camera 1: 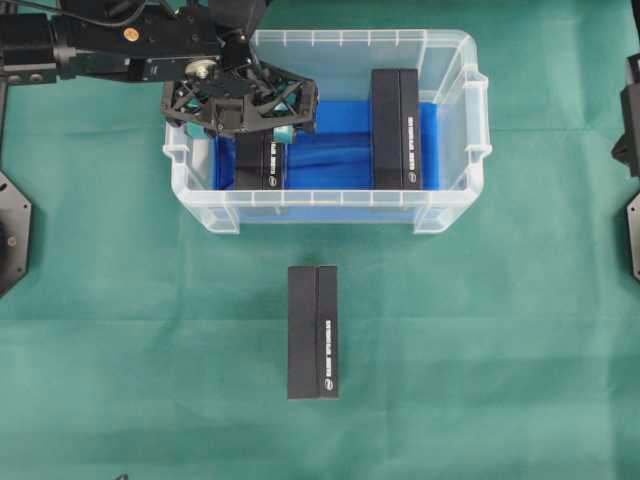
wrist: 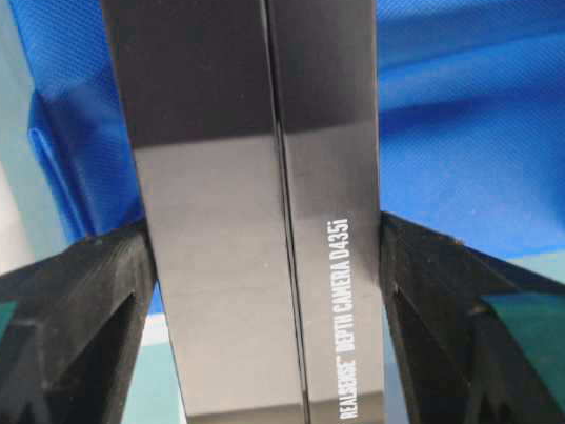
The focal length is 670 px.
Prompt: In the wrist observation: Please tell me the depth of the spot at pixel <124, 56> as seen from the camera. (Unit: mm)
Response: 131

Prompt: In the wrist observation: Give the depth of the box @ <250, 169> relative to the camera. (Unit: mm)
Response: 143

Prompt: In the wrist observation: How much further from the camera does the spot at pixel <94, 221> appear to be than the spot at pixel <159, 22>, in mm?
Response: 101

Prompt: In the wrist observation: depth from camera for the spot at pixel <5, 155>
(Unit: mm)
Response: 175

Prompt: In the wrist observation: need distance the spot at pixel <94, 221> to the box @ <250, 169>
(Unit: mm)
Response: 105

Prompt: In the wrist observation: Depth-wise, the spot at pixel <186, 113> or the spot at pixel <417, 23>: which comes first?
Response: spot at pixel <186, 113>

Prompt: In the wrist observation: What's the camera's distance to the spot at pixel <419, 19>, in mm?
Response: 216

